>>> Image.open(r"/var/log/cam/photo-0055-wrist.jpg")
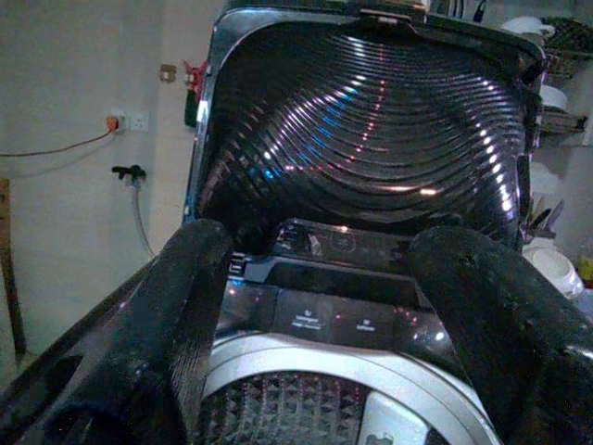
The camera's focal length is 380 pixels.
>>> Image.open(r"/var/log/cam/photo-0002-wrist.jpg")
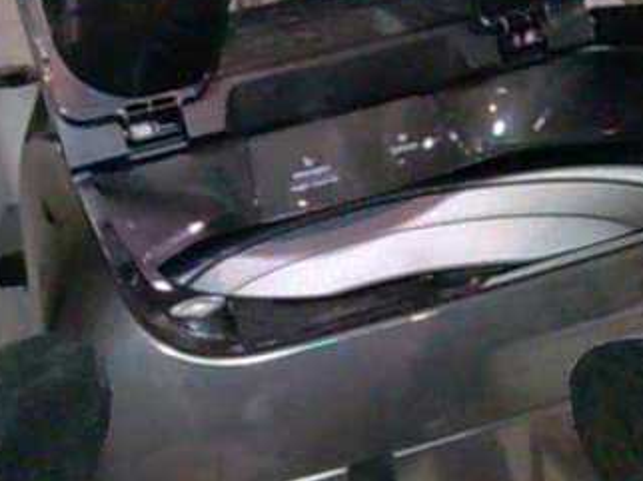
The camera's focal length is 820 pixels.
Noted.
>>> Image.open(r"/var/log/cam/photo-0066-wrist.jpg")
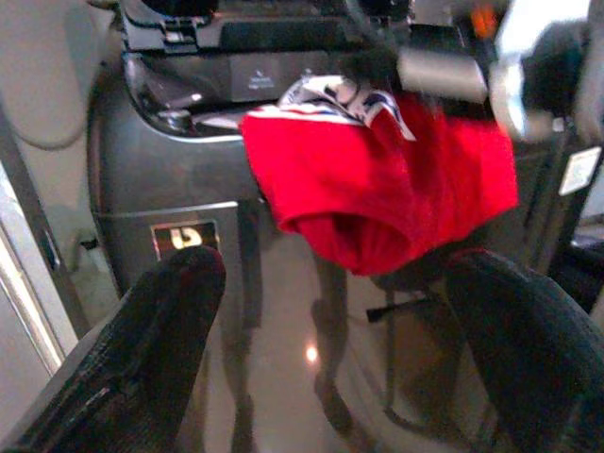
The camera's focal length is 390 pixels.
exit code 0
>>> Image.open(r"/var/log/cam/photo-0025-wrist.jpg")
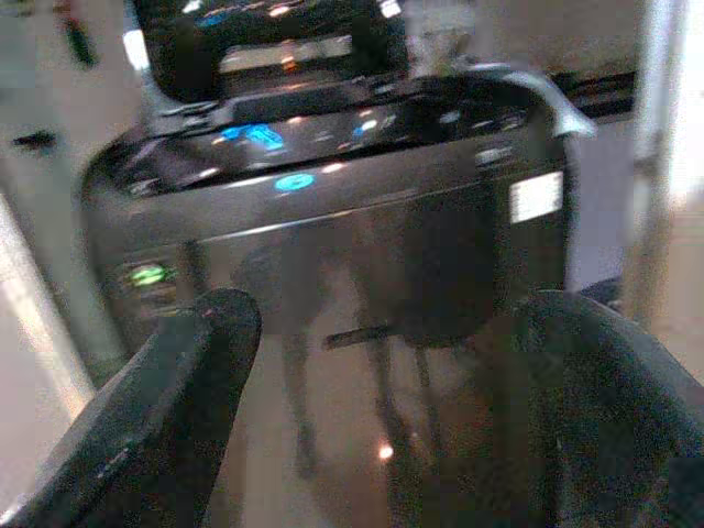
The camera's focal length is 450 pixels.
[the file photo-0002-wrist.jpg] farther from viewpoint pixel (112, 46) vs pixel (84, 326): Pixel (112, 46)
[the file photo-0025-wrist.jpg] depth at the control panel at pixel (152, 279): 0.478 meters
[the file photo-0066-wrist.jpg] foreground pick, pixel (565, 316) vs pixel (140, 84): Pixel (565, 316)
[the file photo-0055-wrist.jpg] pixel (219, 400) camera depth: 0.535 meters
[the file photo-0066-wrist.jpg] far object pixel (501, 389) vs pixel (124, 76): Pixel (124, 76)
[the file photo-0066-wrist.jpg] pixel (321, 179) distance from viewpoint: 0.301 meters
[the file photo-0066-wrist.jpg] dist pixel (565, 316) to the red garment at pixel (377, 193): 0.229 meters
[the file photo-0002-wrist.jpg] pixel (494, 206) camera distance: 0.658 meters
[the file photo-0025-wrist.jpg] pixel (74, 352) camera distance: 0.447 meters
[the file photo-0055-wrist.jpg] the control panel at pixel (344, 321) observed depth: 0.461 meters
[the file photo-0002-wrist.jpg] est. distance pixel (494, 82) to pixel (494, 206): 0.119 meters
